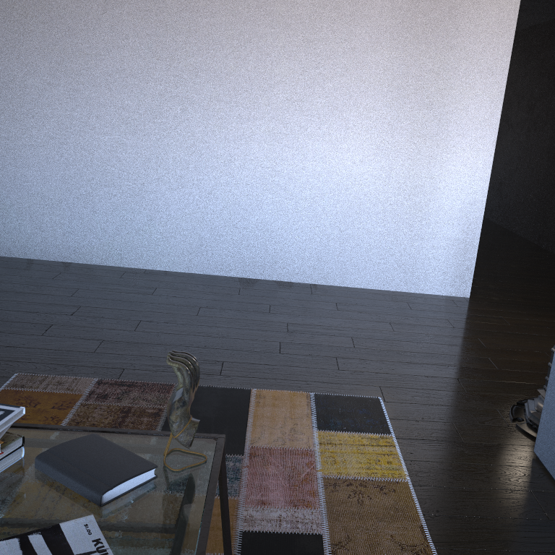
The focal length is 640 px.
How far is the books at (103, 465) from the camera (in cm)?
116.6
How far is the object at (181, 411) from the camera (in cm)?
121.7
